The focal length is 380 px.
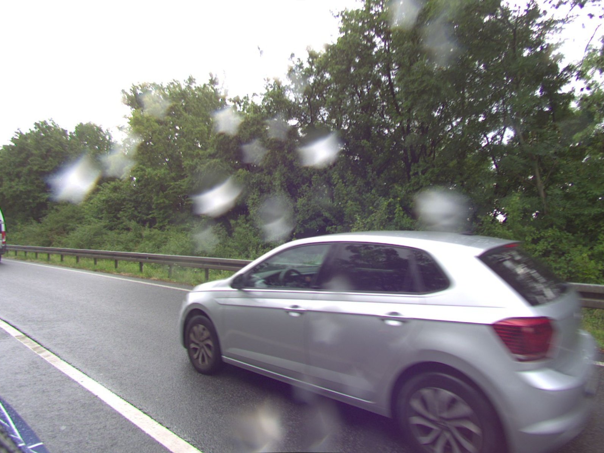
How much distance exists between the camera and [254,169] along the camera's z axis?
1865 cm

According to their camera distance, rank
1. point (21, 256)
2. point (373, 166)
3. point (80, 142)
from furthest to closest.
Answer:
point (80, 142)
point (21, 256)
point (373, 166)

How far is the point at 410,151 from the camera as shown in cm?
1271

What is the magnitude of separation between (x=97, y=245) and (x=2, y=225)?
4186 mm

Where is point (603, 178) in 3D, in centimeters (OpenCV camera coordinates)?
(660, -102, 821)

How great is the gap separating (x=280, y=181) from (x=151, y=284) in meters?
5.03

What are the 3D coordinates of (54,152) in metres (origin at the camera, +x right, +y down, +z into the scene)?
(-20.77, -6.07, 31.73)

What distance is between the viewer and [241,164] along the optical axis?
21.4 m

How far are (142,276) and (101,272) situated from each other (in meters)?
2.99

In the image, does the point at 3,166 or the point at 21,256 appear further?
the point at 3,166

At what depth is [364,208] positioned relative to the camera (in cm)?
1164

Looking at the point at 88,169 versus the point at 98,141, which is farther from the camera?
the point at 98,141

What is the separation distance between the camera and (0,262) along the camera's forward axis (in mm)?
18540

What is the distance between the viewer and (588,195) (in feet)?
26.2

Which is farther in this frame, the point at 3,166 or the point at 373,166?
the point at 3,166

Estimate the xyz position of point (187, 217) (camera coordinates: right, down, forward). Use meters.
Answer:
(-5.92, -0.45, 19.61)

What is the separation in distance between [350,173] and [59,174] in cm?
2887

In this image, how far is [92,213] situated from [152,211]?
5.92m

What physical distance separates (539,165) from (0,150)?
152ft

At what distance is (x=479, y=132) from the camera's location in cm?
889

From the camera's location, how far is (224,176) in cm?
1644

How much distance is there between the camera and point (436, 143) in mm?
11021

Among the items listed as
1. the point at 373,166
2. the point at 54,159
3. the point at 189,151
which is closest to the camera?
the point at 373,166
